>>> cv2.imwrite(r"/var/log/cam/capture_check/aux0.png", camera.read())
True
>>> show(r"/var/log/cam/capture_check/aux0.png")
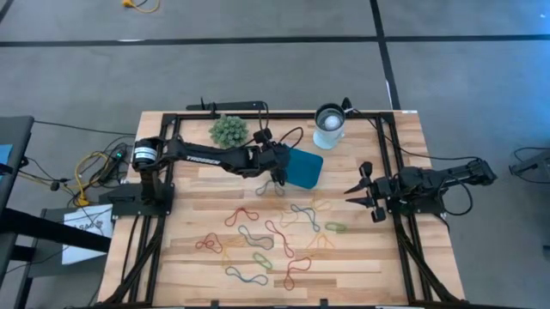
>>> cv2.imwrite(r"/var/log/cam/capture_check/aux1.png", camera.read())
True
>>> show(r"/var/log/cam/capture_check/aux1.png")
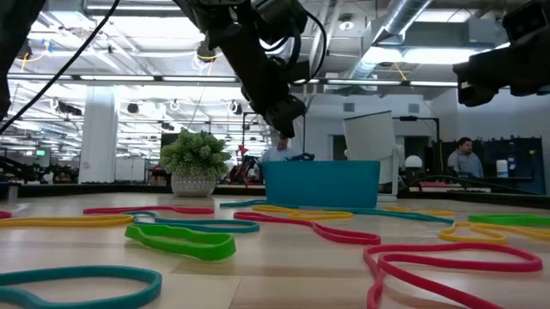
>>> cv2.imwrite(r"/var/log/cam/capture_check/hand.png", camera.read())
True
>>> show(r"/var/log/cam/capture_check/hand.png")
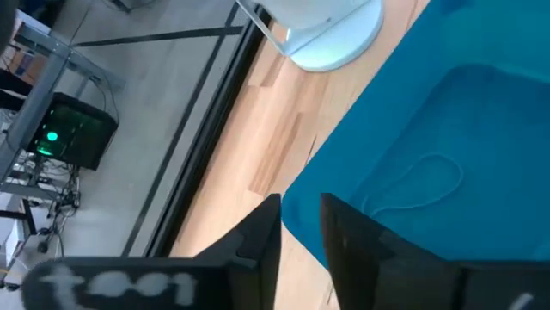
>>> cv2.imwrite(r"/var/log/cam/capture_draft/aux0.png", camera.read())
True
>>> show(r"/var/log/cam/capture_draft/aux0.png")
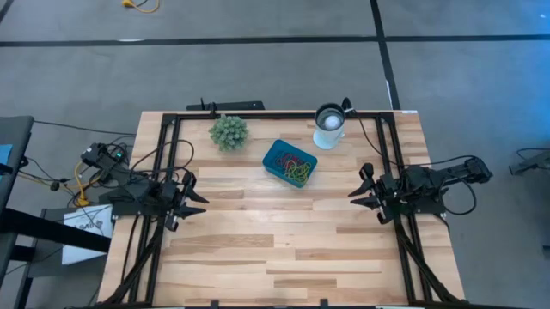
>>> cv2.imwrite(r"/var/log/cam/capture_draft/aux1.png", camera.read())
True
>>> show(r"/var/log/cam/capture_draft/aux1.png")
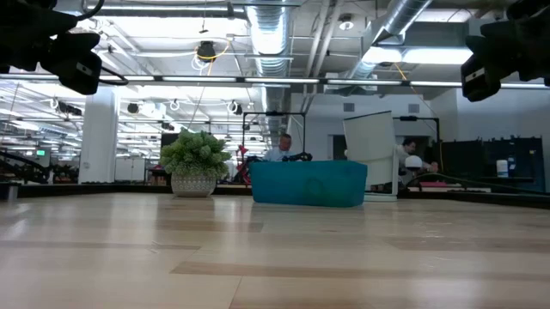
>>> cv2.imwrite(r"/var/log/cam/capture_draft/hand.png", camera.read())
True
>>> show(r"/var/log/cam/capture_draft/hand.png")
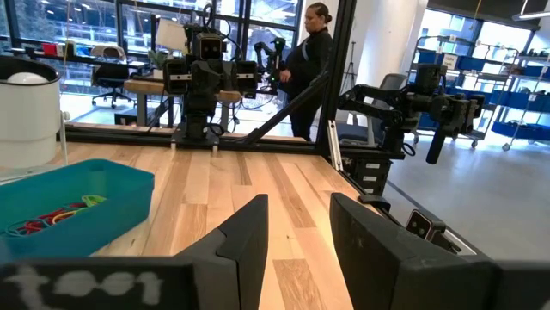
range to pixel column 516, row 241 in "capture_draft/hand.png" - 2163 mm
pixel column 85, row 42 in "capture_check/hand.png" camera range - 3705 mm
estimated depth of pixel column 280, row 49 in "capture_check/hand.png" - 290 mm
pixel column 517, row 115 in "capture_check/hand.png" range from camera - 180 mm
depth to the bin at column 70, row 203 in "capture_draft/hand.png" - 422 mm
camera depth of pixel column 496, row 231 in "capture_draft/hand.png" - 2285 mm
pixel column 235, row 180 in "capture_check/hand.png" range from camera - 299 mm
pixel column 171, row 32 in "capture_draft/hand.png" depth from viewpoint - 2605 mm
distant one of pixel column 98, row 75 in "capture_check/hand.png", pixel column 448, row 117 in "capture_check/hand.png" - Pixel column 98, row 75 in "capture_check/hand.png"
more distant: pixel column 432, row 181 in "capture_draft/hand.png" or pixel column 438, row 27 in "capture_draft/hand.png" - Pixel column 438, row 27 in "capture_draft/hand.png"
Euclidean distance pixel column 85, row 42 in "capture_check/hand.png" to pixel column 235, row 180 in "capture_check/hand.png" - 4529 mm
